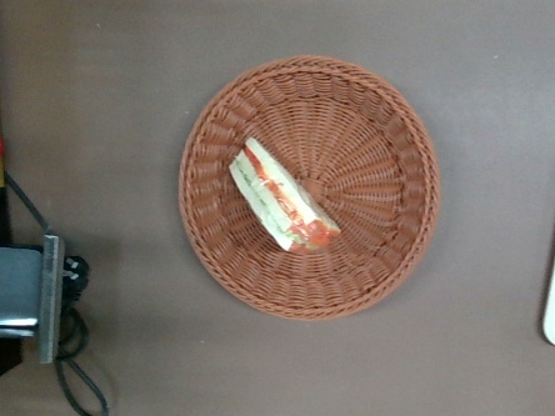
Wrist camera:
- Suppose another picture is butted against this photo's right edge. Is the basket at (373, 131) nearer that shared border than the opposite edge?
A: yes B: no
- A: yes
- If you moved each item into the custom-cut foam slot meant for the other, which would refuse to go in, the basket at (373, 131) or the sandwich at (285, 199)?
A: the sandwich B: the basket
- B: the basket
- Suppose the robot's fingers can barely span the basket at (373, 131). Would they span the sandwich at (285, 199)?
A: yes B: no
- A: yes
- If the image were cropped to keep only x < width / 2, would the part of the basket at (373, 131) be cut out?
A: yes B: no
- A: yes
